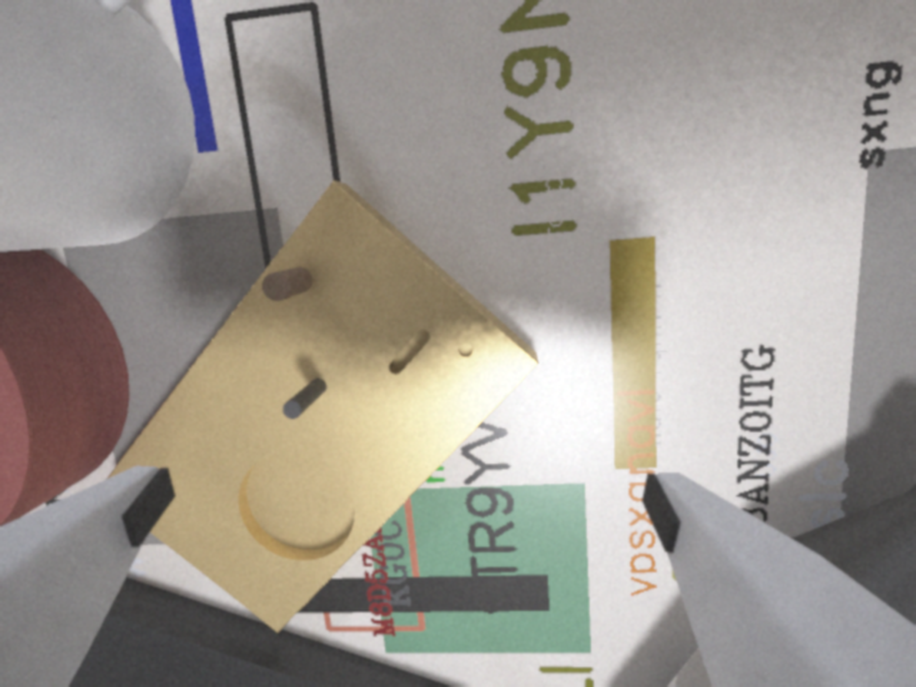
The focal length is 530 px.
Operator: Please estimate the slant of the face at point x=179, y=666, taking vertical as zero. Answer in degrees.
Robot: 90
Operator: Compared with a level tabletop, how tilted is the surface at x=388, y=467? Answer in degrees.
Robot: 0
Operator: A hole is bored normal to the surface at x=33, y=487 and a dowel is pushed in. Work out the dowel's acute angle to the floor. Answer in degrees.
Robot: 0
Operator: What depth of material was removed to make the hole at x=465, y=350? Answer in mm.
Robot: 3
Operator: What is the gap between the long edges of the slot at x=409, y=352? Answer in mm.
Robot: 5
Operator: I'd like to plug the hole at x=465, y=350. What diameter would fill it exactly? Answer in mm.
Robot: 5
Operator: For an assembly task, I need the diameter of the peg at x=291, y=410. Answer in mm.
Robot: 6
